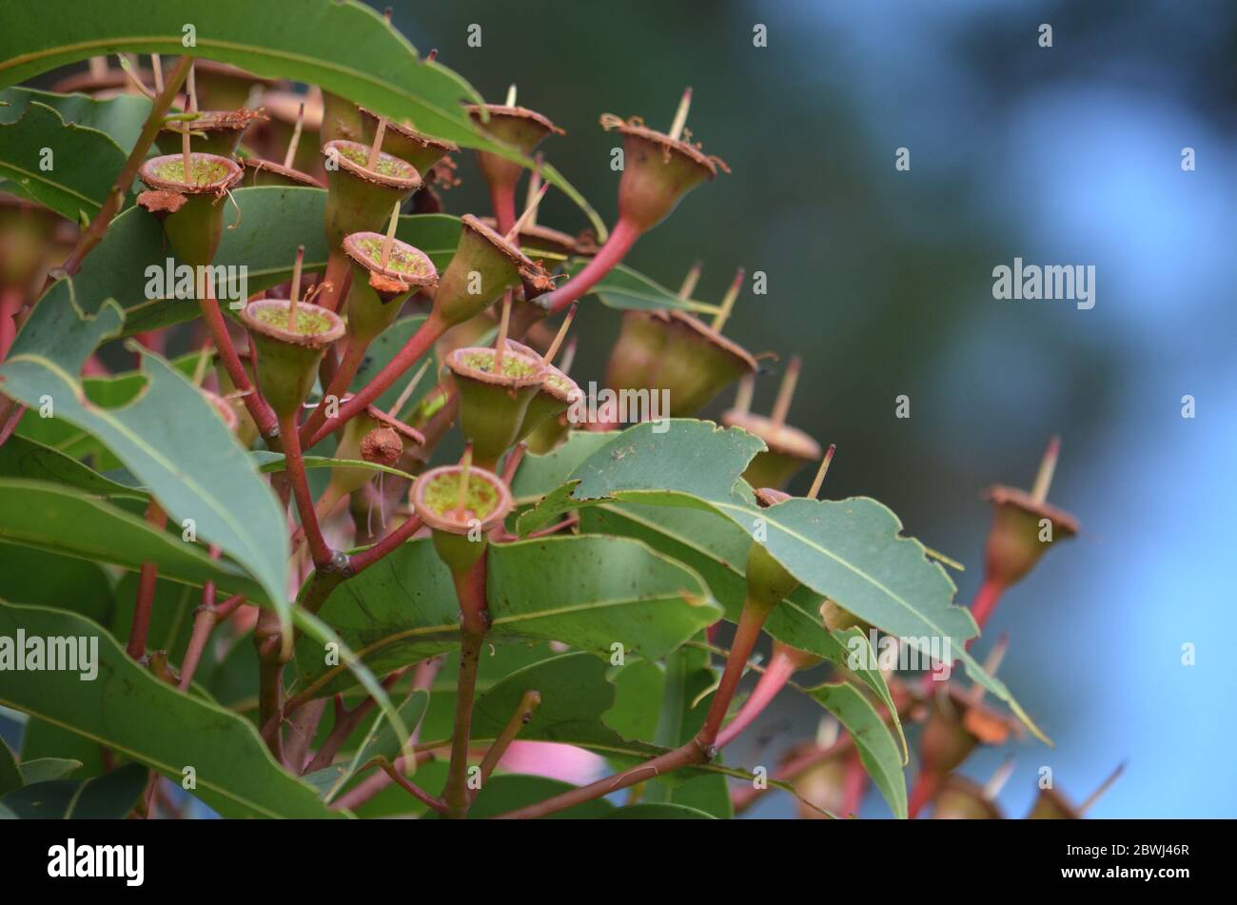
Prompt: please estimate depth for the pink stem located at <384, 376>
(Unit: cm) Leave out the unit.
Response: 29.3

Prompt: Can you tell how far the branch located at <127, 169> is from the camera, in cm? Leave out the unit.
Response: 28.8

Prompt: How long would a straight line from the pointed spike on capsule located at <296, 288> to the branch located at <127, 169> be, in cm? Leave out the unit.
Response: 3.1

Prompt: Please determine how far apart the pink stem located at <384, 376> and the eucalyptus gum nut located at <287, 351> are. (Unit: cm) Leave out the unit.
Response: 2.1

